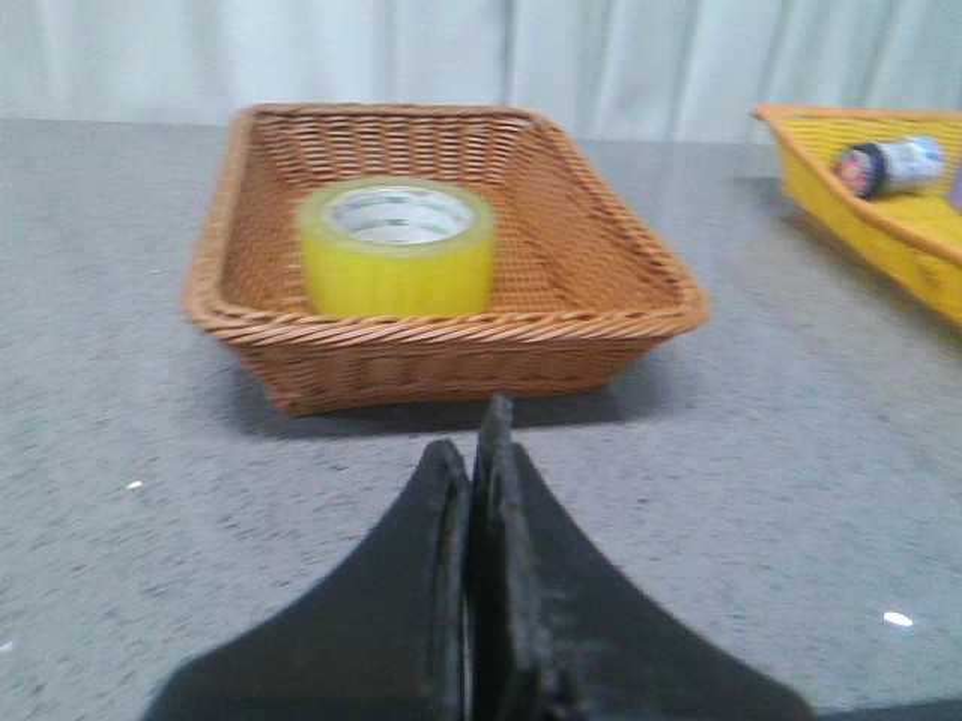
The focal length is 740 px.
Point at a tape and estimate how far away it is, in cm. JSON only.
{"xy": [402, 224], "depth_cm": 43.7}
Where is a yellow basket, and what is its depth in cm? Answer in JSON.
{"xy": [907, 233], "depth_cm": 46.1}
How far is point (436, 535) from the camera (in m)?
0.088
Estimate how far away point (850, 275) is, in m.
0.544
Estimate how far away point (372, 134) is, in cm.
58.6
